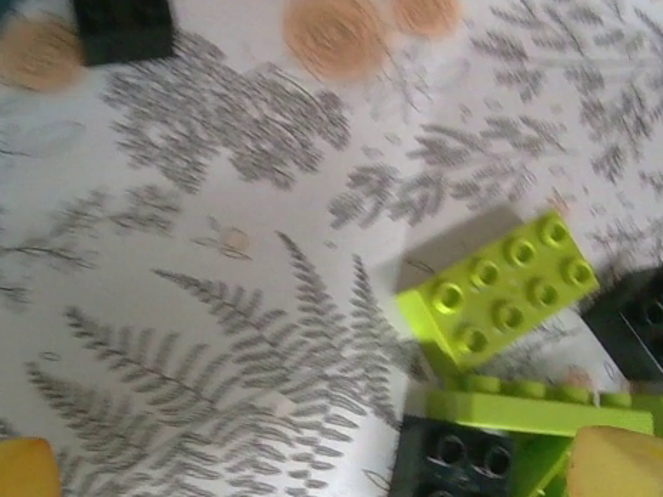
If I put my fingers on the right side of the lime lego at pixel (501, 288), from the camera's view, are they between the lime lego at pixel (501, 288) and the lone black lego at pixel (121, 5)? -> No.
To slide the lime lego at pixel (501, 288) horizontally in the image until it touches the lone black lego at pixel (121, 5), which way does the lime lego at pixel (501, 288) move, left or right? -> Left.
